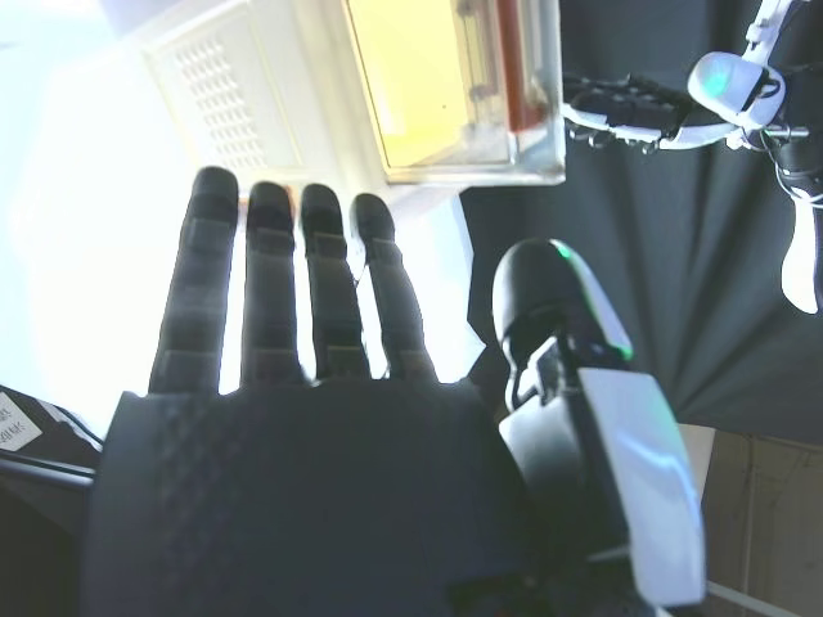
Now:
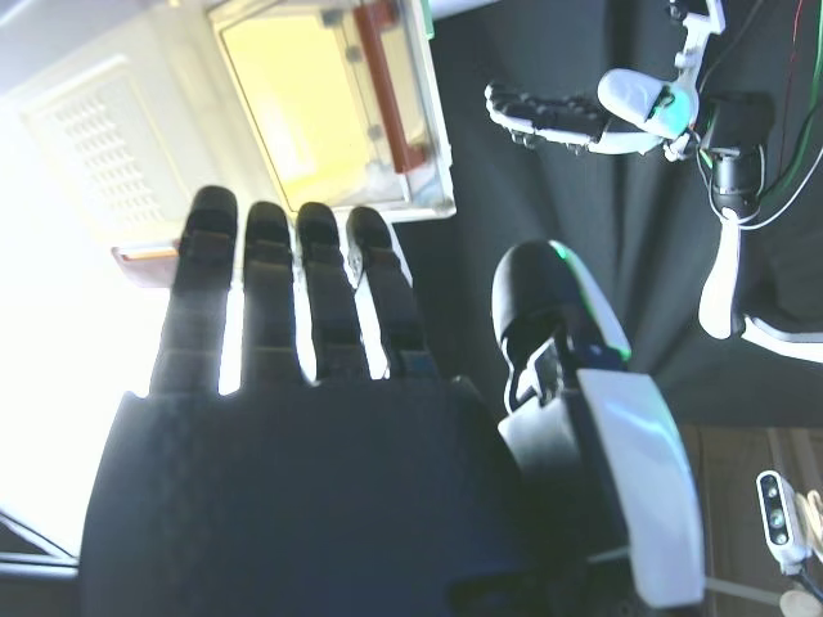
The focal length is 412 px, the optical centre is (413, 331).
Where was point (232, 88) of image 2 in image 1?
[347, 35]
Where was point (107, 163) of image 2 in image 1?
[218, 105]
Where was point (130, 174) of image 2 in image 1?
[239, 117]
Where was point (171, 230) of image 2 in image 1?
[272, 176]
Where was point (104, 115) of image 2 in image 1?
[222, 56]
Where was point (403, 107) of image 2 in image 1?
[524, 61]
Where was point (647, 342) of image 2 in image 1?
[715, 338]
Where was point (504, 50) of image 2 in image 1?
[595, 20]
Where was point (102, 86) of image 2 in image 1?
[223, 27]
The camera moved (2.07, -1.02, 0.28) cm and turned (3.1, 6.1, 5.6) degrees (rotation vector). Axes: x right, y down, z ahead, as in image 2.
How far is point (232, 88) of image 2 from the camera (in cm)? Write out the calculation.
Match in image 1: (347, 35)
Lens distortion: too large to triangulate
Estimated depth ≈ 18.5 cm
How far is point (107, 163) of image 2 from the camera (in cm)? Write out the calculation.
Match in image 1: (218, 105)
Lens distortion: too large to triangulate
Estimated depth ≈ 19.8 cm
